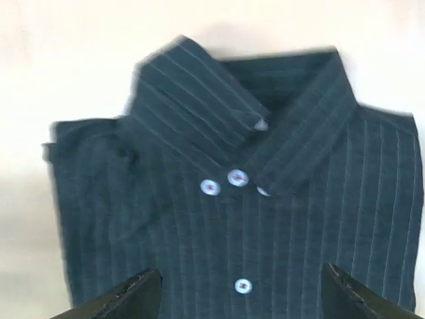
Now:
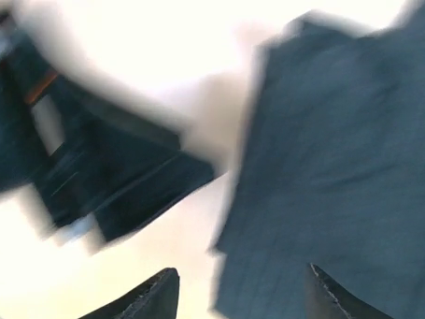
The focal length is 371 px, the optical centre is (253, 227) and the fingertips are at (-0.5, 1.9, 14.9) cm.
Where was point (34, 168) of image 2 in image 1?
out of view
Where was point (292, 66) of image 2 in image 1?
[65, 162]
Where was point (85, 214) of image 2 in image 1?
out of view
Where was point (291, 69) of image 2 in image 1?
[65, 164]
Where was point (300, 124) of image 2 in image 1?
[88, 201]
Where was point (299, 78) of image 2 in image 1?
[72, 168]
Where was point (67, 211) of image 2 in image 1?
out of view
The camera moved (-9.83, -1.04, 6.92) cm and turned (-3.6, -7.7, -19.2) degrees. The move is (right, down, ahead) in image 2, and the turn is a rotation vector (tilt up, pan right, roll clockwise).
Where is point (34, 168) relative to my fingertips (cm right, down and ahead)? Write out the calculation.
Match in image 1: out of view, so can't triangulate
Depth by eye: about 15.2 cm
Right of the camera = (x - centre x) * depth / focal length = (34 - 253) * 15.2 / 371 = -9.0 cm
Down from the camera = (y - centre y) * depth / focal length = (168 - 227) * 15.2 / 371 = -2.4 cm
From the fingertips = (right, down, depth) - fingertips = (-9.0, -2.4, 15.2) - (-0.5, 1.9, 14.9) = (-8.5, -4.3, 0.3) cm
Between the fingers? no
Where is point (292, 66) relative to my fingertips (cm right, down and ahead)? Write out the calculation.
Match in image 1: (65, 162)
Lens distortion: small
Corrected for the turn = (65, 162) rotated by (3.6, 7.7, 19.2) degrees = (154, 94)
Disparity in x = 154 - 292 = -138 px
Pixels from centre = 154 - 253 = -99 px
Depth = (focal length * move right - pixels from centre * move ahead) / disparity = (371 * (-9.83) - (-99) * 6.92) / (-138) = (-3646.93 - (-685.08)) / (-138) = -2961.85 / (-138) = 21.5 cm
Right of the camera = (x - centre x) * depth / focal length = (292 - 253) * 21.5 / 371 = 2.3 cm
Down from the camera = (y - centre y) * depth / focal length = (66 - 227) * 21.5 / 371 = -9.3 cm
From the fingertips = (right, down, depth) - fingertips = (2.3, -9.3, 21.5) - (-0.5, 1.9, 14.9) = (2.8, -11.2, 6.6) cm
Between the fingers? no
